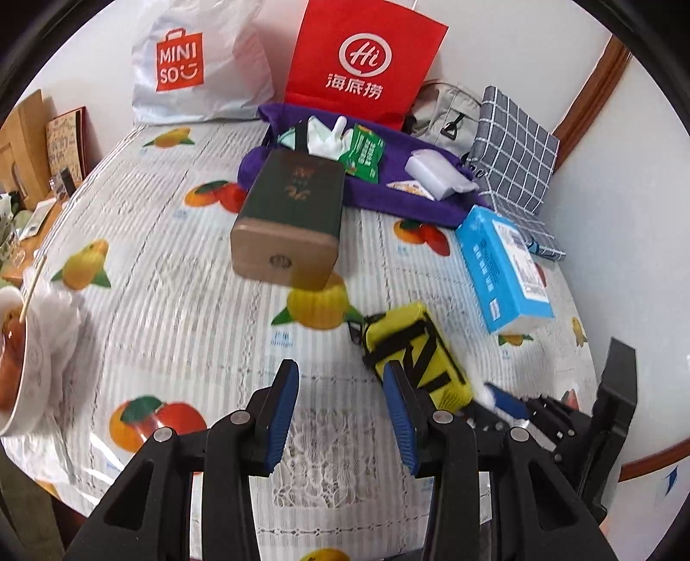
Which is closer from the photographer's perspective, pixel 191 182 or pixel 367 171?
pixel 191 182

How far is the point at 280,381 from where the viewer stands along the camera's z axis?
9.8cm

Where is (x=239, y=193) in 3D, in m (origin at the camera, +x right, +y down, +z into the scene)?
(-0.114, -0.120, 0.267)

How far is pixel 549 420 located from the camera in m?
0.164

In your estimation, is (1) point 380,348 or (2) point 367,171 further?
(2) point 367,171

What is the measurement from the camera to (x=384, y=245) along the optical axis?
0.290 metres

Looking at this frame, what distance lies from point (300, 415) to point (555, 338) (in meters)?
0.396

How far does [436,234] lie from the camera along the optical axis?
1.082 feet

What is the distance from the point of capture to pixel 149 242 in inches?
8.09

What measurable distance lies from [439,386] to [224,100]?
1.547ft

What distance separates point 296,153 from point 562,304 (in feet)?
1.685

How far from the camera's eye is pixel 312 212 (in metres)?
0.192

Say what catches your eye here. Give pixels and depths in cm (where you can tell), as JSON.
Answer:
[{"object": "bowl", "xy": [17, 354]}, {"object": "blue tissue pack", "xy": [500, 268], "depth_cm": 25.6}, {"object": "purple cloth", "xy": [388, 194], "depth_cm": 28.9}]

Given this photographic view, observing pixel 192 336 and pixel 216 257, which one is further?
pixel 216 257

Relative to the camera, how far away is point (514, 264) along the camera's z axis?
25.8 cm

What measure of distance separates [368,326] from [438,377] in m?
0.075

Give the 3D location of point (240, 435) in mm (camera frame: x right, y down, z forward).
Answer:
(-30, 41, 69)

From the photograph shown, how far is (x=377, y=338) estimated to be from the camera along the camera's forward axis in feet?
0.695
